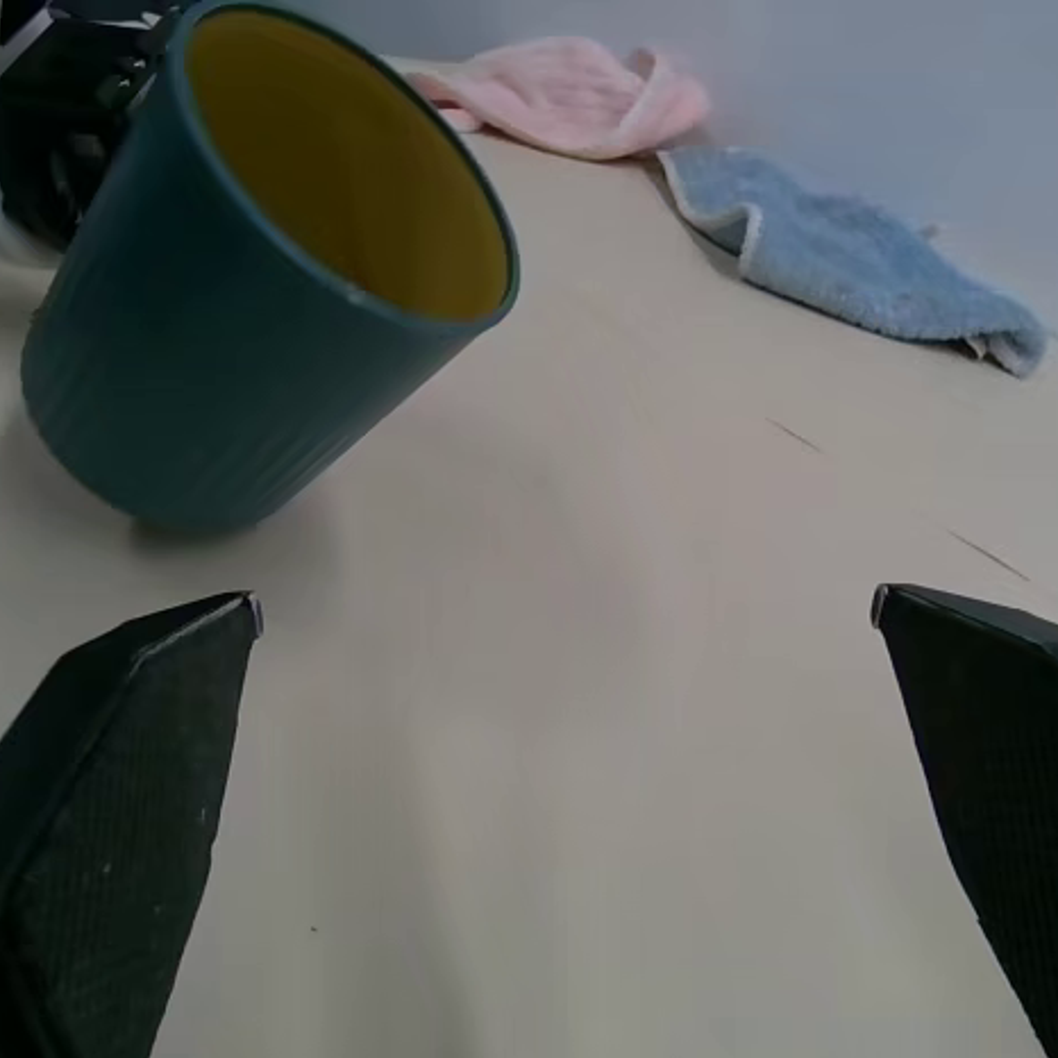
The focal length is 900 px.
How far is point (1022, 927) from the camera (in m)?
0.074
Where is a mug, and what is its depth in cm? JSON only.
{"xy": [291, 248], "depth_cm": 14.8}
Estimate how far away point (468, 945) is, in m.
0.166
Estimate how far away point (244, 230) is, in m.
0.146
